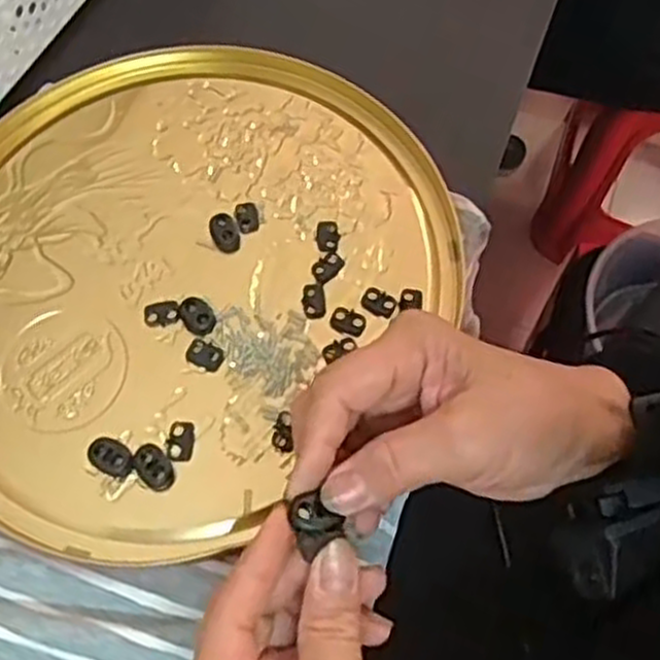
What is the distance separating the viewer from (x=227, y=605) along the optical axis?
0.302 m

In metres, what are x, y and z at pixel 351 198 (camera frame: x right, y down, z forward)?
(0.013, -0.079, 0.453)

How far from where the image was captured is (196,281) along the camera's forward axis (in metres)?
0.433

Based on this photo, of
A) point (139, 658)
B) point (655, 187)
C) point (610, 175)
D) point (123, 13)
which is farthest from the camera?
point (655, 187)

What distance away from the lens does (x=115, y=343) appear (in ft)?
1.382

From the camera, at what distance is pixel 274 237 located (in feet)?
1.458

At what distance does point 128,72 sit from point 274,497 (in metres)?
0.280

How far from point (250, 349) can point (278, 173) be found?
0.110m

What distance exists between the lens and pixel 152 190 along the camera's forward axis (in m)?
0.454

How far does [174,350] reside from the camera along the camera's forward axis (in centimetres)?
41.9

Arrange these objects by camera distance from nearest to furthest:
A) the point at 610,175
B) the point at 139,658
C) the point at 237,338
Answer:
the point at 139,658, the point at 237,338, the point at 610,175

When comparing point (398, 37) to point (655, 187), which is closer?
point (398, 37)

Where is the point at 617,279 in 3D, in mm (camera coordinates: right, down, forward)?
(329, -63, 901)

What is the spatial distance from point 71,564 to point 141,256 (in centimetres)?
15.5

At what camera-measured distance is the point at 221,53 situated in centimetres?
48.6

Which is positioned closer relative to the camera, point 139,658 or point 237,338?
point 139,658

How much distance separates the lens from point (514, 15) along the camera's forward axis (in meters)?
0.590

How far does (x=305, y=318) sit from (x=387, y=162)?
111 millimetres

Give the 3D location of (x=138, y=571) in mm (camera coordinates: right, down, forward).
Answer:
(-85, 102, 381)

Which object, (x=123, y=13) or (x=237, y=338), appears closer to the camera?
(x=237, y=338)

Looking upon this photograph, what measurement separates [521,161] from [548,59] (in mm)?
488

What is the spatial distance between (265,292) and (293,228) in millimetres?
43

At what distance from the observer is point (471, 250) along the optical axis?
44.8cm
